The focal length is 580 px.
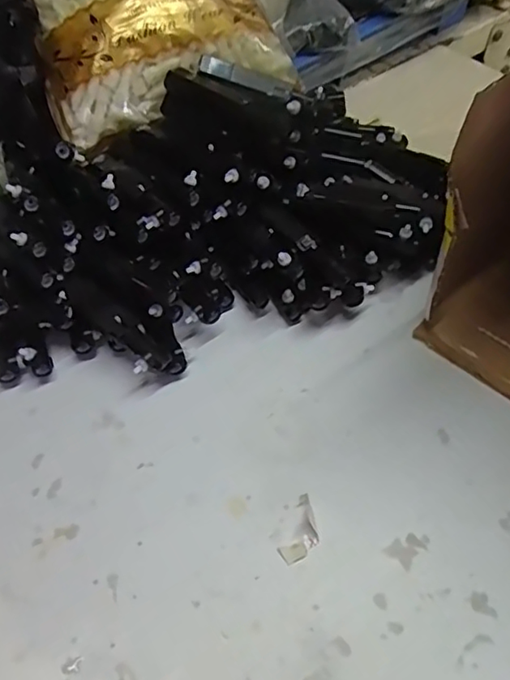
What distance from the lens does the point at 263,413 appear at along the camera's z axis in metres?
0.44

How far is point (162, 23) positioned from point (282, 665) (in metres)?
0.48

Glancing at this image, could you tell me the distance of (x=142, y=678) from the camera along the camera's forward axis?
335 mm

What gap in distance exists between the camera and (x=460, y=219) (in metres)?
0.38

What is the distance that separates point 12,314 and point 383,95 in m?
0.52

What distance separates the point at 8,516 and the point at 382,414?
273 mm

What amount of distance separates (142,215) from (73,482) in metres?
0.21

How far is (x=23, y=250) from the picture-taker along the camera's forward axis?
0.43 m

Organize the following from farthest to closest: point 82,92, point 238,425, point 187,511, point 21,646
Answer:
point 82,92, point 238,425, point 187,511, point 21,646

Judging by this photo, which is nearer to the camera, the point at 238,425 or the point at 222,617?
the point at 222,617

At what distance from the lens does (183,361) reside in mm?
449

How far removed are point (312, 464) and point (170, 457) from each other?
10.1cm

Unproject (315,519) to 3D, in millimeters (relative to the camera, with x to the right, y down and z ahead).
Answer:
(40, 118, 387)

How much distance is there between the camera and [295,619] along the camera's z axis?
353mm

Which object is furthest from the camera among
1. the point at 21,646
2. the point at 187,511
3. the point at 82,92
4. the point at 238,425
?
the point at 82,92

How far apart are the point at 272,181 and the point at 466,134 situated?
6.72 inches

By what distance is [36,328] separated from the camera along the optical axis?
0.45m

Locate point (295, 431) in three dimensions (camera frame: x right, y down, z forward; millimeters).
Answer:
(30, 67, 428)

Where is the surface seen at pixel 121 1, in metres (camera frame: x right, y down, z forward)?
(-0.115, -0.290, 0.483)

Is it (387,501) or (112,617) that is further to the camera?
(387,501)

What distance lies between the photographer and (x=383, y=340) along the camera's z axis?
0.47 metres

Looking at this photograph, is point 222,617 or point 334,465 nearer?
point 222,617

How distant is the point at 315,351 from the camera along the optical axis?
0.47 meters
